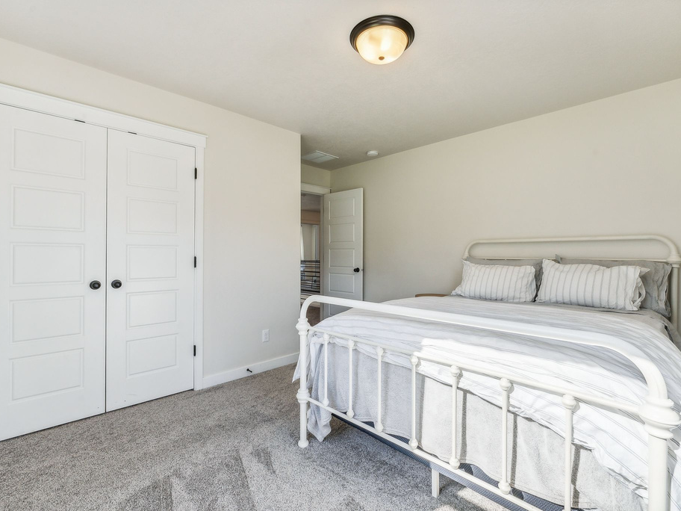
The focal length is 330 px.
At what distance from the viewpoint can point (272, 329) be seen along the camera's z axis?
332 centimetres

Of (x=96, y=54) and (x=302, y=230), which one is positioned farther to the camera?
(x=302, y=230)

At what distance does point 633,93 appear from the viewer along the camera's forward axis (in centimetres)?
252

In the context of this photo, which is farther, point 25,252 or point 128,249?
point 128,249

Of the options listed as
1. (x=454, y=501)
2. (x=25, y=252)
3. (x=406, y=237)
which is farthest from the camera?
(x=406, y=237)

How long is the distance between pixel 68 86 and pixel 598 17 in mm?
3212

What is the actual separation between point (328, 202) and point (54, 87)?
3.12 m

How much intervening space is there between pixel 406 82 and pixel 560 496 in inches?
96.9

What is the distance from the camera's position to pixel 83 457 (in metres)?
1.83

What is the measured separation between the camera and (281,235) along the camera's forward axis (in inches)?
133

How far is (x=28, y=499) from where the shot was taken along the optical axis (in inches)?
59.5

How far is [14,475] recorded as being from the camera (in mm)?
1677

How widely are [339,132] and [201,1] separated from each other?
1.89 m

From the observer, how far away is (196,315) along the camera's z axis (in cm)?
278

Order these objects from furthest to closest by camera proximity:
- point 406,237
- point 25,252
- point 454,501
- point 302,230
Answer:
point 302,230 → point 406,237 → point 25,252 → point 454,501

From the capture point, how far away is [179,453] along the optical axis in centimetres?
186

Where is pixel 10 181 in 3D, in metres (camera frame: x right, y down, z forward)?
(-2.00, -0.44, 2.01)

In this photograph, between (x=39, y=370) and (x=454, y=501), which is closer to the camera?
(x=454, y=501)

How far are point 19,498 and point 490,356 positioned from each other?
217cm

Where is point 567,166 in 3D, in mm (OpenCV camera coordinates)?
(1942, -764, 2833)

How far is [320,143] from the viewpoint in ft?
12.4

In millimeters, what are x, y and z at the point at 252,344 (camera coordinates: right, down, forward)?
(-840, 848, 3148)

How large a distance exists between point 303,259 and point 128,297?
25.7ft
